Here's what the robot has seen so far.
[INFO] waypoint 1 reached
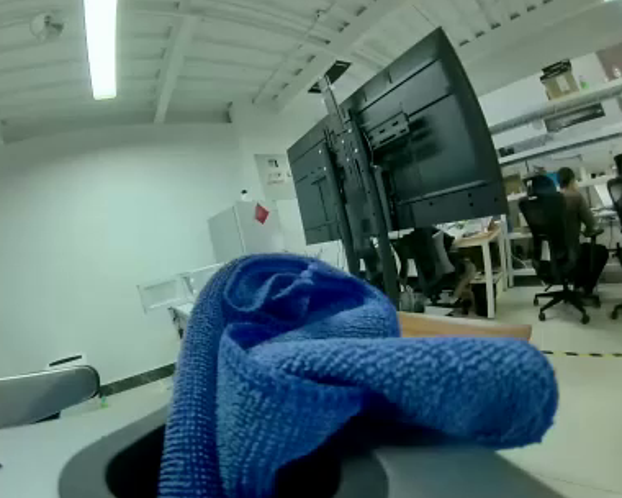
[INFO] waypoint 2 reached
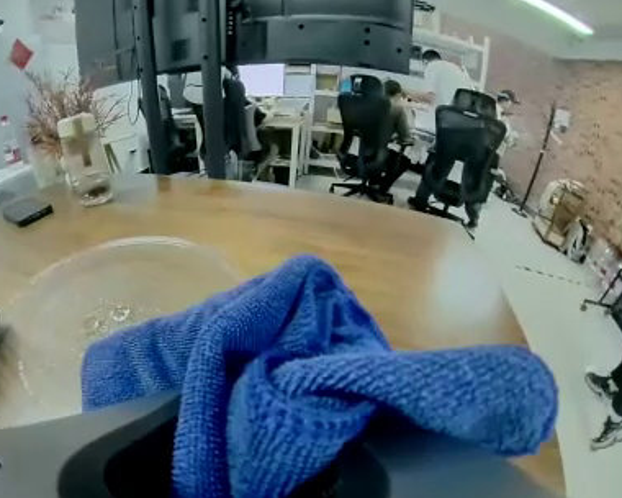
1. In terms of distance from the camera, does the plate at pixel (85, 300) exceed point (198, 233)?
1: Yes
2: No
2
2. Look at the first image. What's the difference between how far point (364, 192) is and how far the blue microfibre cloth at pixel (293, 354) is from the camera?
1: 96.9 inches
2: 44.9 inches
2
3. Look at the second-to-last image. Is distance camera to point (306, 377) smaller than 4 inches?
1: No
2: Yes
2
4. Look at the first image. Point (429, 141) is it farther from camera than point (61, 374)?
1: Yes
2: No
1
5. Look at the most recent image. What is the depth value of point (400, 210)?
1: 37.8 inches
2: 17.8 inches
2
